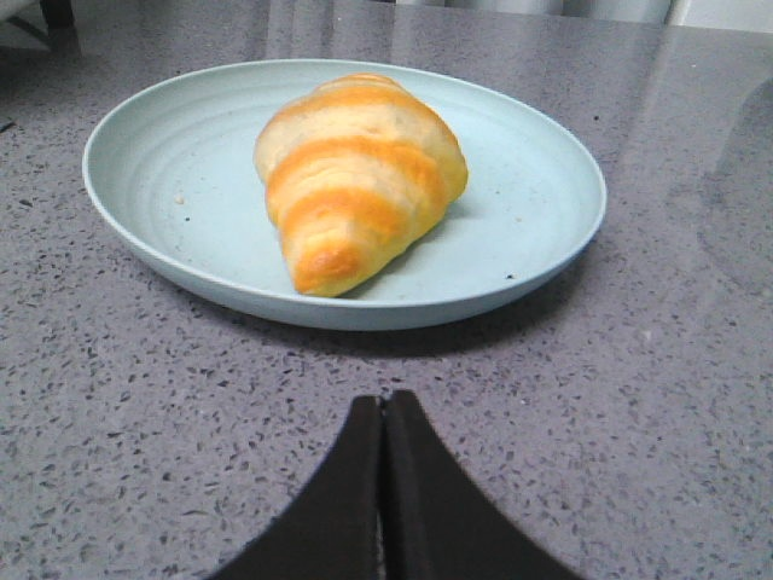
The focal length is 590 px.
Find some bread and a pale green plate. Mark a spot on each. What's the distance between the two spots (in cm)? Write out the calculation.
Bread: at (359, 175), depth ≈ 20.2 cm
Pale green plate: at (532, 230), depth ≈ 24.7 cm
Offset across the image ≈ 7.2 cm
Depth offset = 24.7 − 20.2 = 4.5 cm
Total distance = √(offset across the image² + depth offset²) = √(7.2² + 4.5²) = 8.5 cm
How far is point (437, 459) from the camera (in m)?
0.087
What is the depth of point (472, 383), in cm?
18.3
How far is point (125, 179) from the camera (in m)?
0.232
